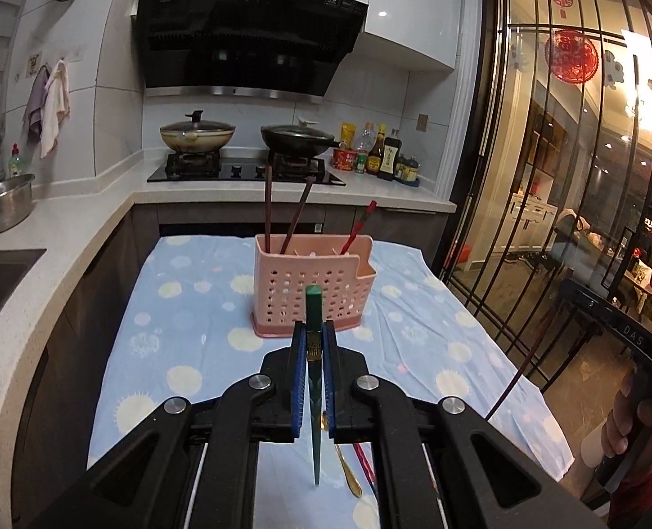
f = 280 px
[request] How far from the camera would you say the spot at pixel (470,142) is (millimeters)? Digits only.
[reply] 1070
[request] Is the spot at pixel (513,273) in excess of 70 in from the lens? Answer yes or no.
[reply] yes
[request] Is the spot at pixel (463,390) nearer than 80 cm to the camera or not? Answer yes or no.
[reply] yes
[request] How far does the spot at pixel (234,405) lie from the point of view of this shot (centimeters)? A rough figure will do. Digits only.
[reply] 6
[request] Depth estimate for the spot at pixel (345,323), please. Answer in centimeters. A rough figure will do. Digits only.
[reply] 46
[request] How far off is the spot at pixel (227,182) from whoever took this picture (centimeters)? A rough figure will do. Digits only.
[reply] 88
